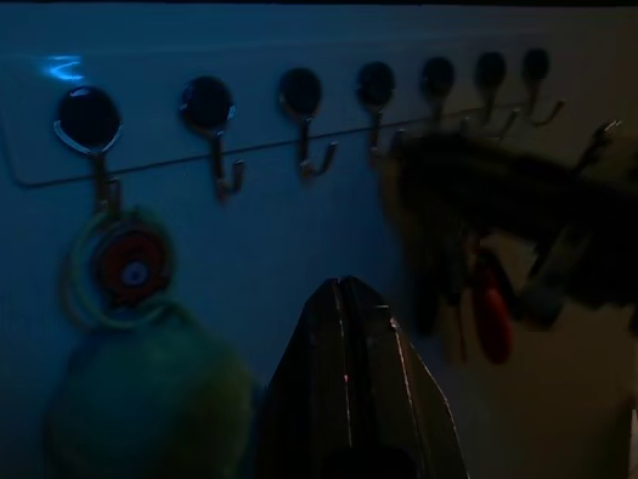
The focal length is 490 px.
How much distance separates the camera from the spot at pixel (67, 96) in centimetres? Round it.
Answer:
14
How much distance separates the camera from the spot at pixel (41, 127) in centimetres? Round it.
Answer:
14
How much distance separates the camera from the spot at pixel (212, 9) in centimetres? Round it.
Answer:
17
How much distance separates the camera from the spot at pixel (379, 157) in centimetres? Round it.
Answer:
23
How much distance separates the camera from the spot at pixel (92, 316) in centimetres? Round it.
Answer:
16
How much distance separates the camera from the spot at pixel (162, 300) in centimetres? Round it.
Answer:
17
Any idea how far the spot at pixel (379, 157) is from the spot at pixel (67, 96) in centimetres? Round it.
Answer:
14
If I drew a straight line from the spot at pixel (92, 316) to the spot at pixel (212, 9), how long would it be in centimetres? Round it.
Answer:
11
